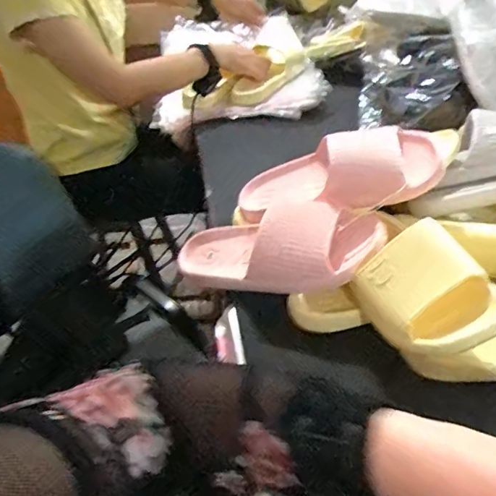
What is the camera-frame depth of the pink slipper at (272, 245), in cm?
53.9
